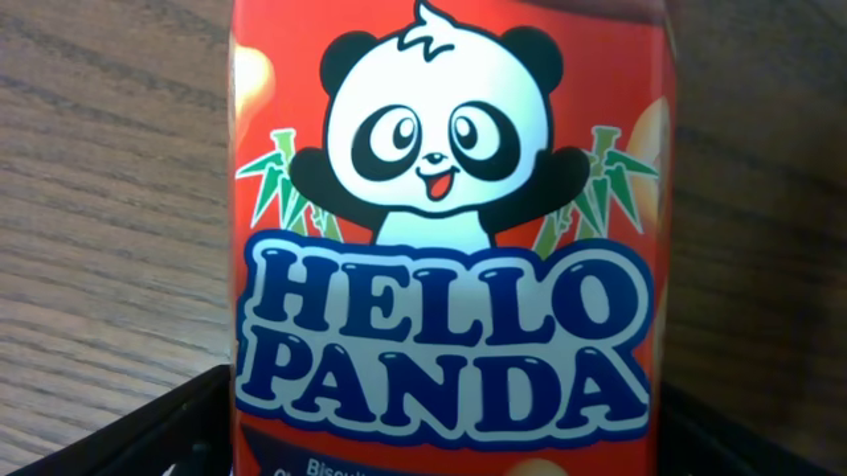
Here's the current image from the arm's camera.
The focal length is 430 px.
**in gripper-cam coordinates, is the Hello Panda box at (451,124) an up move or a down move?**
Up.

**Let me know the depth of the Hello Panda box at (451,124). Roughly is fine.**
Approx. 6 centimetres.

